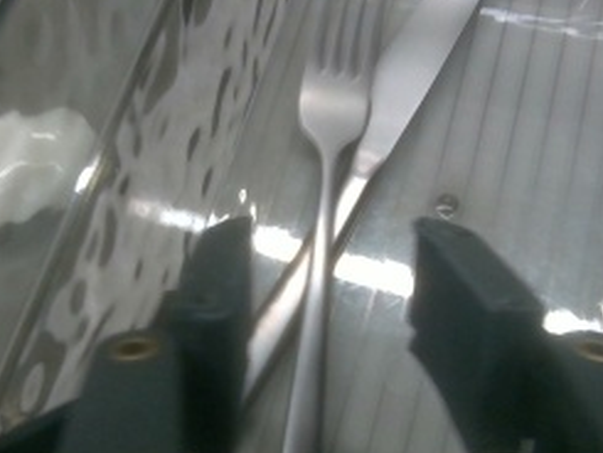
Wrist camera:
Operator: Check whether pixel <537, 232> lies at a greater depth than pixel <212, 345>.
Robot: Yes
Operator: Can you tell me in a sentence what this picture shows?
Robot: A metal fork and a knife lie crossed on a shiny, ridged metal surface, with the dark fingers of a gripper in the foreground.
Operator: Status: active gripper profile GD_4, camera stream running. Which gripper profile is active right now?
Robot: The active gripper profile is GD_4.
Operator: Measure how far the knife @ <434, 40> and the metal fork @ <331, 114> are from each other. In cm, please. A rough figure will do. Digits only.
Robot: 5
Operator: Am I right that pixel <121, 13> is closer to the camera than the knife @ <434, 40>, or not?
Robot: Yes
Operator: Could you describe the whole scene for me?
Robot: A silver fork rests across a knife on a grey metal surface marked with parallel grooves, and bright reflections run across it. To the left is a shiny wall with a dimpled pattern, and beyond it a whitish shape is partly visible. Two dark, blurry gripper fingers reach in from the bottom of the view.
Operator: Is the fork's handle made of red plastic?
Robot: No, the fork's handle is plain silver-coloured metal.
